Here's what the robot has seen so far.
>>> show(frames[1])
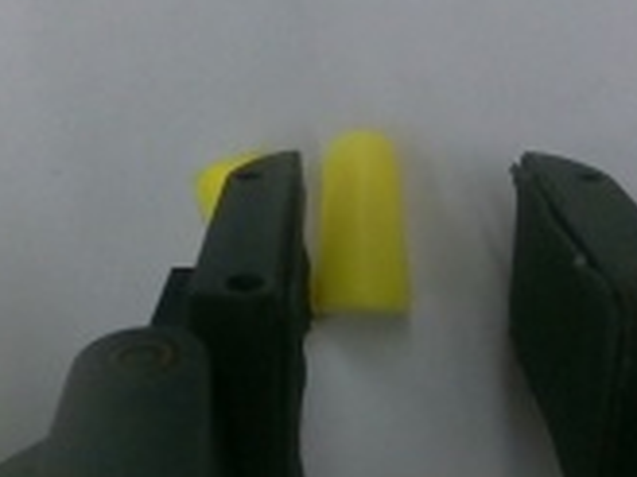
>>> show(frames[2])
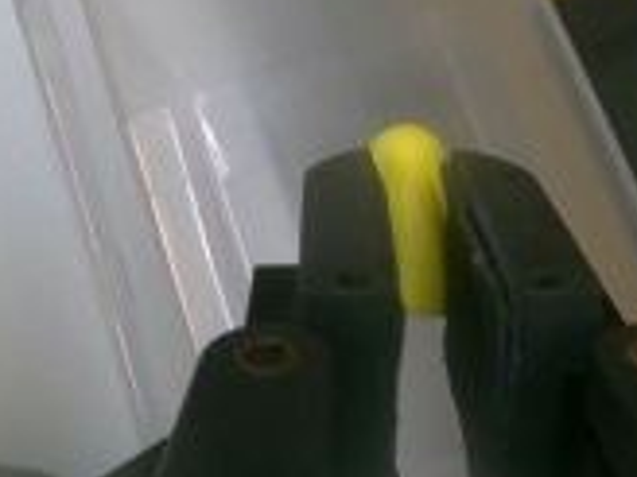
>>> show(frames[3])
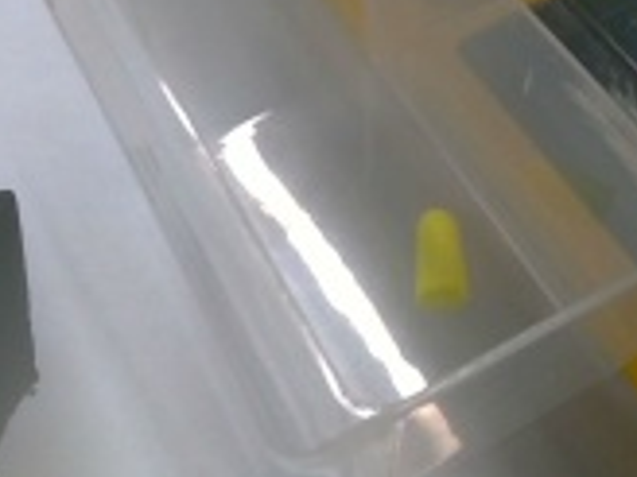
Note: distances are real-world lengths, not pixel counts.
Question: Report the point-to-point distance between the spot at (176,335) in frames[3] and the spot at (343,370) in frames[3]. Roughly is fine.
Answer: 2 inches.

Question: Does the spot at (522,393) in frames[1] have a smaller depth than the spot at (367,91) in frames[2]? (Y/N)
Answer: Y.

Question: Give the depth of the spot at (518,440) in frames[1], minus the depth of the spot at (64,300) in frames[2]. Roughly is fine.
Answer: -4 inches.

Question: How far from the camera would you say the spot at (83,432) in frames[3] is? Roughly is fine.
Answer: 9 inches.

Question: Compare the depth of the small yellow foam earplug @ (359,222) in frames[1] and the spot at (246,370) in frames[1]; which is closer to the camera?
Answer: The spot at (246,370) in frames[1].

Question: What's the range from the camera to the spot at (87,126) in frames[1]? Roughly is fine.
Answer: 5 inches.

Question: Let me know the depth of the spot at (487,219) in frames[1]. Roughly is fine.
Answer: 5 inches.

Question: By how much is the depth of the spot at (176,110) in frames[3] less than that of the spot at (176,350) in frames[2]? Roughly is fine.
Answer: 3 inches.

